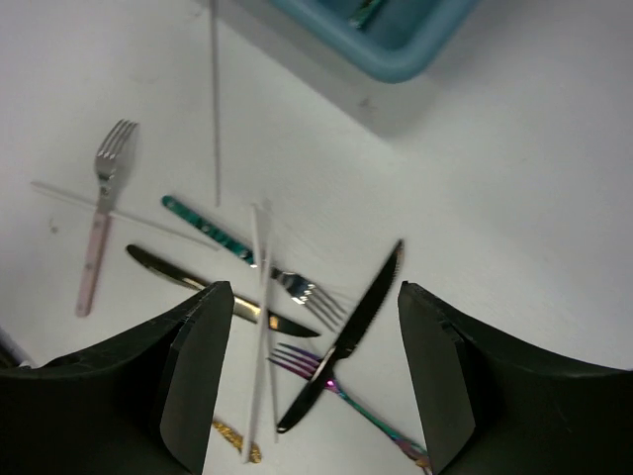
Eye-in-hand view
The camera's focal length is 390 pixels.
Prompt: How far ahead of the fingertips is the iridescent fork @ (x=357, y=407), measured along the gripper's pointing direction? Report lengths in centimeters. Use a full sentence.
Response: The iridescent fork @ (x=357, y=407) lies ahead of the gripper tips, along the gripper axis, by 3.3 cm.

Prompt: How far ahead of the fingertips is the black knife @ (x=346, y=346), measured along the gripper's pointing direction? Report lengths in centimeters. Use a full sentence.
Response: The black knife @ (x=346, y=346) lies ahead of the gripper tips, along the gripper axis, by 7.6 cm.

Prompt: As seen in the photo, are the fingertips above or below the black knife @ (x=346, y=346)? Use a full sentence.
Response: The fingertips appear above the black knife @ (x=346, y=346) in the photo.

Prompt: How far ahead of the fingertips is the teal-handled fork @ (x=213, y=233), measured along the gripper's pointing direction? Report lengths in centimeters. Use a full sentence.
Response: The teal-handled fork @ (x=213, y=233) lies ahead of the gripper tips, along the gripper axis, by 16.7 cm.

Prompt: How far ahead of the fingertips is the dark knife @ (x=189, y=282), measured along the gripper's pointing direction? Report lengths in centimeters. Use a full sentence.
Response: The dark knife @ (x=189, y=282) lies ahead of the gripper tips, along the gripper axis, by 13.7 cm.

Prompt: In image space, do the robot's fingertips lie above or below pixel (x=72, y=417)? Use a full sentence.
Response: The robot's fingertips appear above pixel (x=72, y=417) in the image.

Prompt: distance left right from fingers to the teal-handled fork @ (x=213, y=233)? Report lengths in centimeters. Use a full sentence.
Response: Centering the tool tip on the teal-handled fork @ (x=213, y=233) calls for a sideways translation of 9.8 cm to the left.

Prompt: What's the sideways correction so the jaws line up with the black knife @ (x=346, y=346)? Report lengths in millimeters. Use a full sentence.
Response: For the fingers to line up with the black knife @ (x=346, y=346), the hand should shift 30 mm to the right.

